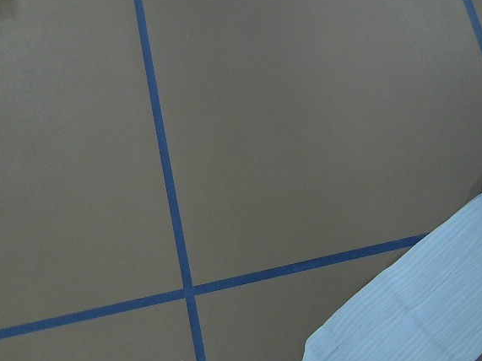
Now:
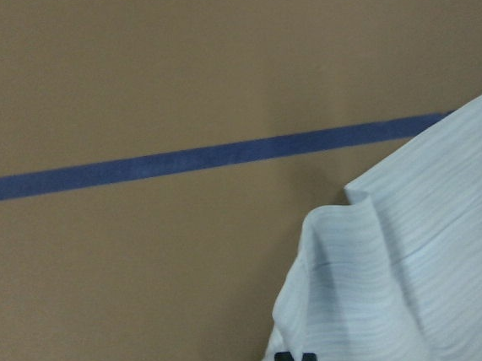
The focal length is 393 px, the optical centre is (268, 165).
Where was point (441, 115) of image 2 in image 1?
[425, 234]
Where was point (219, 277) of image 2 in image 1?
[332, 315]
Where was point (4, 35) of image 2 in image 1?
[244, 219]
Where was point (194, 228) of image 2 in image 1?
[319, 292]
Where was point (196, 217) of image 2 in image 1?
[320, 287]
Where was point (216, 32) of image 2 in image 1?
[321, 209]
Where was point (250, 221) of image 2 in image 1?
[343, 288]
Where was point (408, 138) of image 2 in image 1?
[410, 246]
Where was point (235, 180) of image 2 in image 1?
[335, 270]
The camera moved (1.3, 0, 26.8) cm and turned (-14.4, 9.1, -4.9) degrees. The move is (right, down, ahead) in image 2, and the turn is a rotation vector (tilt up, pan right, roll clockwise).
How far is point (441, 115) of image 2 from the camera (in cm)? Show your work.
Match in image 1: (425, 234)
Lens distortion: small
Without the rotation = (425, 234) rotated by (14.4, -9.1, 4.9) degrees = (353, 143)
Disparity in x = 353 - 441 = -88 px
Pixels from centre = 353 - 268 = 85 px
Depth = (focal length * move right - pixels from centre * move ahead) / disparity = (393 * 1.3 - 85 * 26.8) / (-88) = (510.9 - 2278) / (-88) = -1767.1 / (-88) = 20.1 cm
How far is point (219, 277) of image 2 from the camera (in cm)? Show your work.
Match in image 1: (332, 315)
Lens distortion: small
Without the rotation = (332, 315) rotated by (14.4, -9.1, 4.9) degrees = (259, 211)
Disparity in y = 211 - 277 = -66 px
Pixels from centre = 211 - 165 = 46 px
Depth = (focal length * move down - pixels from centre * move ahead) / disparity = (393 * 0 - 46 * 26.8) / (-66) = (0 - 1232.8) / (-66) = -1232.8 / (-66) = 18.7 cm
